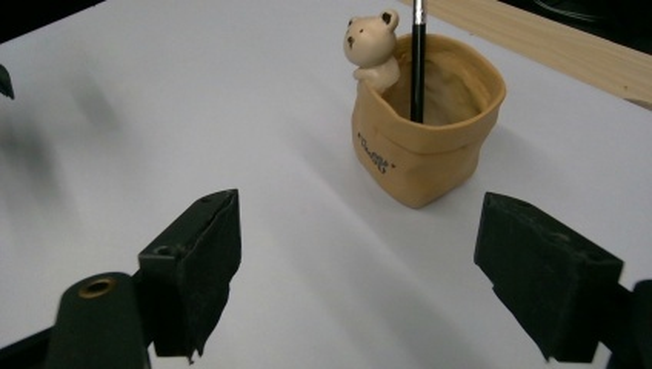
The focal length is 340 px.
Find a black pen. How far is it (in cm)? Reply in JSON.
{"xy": [417, 59], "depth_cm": 19.5}
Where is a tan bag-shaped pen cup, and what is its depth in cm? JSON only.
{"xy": [426, 134], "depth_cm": 16.1}
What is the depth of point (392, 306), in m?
0.188
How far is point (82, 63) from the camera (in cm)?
37.9
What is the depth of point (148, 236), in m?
0.239
